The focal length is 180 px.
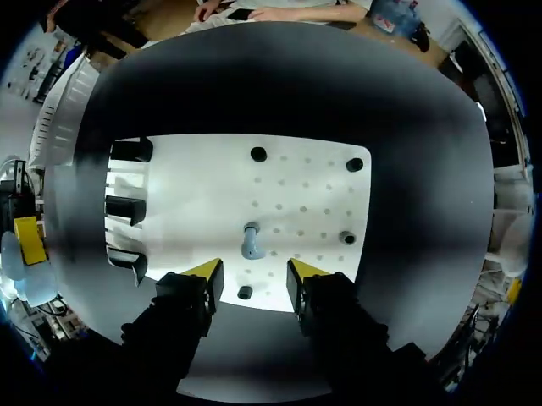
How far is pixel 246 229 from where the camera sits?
0.456 feet

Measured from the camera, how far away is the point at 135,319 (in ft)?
0.567

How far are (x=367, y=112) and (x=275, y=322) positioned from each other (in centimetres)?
23.4

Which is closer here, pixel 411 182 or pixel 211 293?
pixel 211 293

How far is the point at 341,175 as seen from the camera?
13.9 centimetres

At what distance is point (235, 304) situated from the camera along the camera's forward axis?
150mm

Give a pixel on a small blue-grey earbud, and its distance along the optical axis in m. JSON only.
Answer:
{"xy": [251, 241], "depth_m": 0.124}

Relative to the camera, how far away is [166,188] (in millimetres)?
157

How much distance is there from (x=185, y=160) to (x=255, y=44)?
0.162 m

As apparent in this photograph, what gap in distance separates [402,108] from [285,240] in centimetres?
19.6

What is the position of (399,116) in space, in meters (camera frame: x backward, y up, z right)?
(-0.138, 0.089, 0.151)

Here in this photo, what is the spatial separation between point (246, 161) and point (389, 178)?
0.453 ft

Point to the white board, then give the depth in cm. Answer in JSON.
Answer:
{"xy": [305, 181], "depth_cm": 14.3}

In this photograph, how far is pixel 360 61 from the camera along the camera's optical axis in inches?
5.59

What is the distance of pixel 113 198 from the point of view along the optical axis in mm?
144

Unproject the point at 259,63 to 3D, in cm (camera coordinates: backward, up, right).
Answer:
(-15.5, 14.7, -0.2)

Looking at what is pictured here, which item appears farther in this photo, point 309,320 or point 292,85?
point 292,85

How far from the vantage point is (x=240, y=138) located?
0.149 m
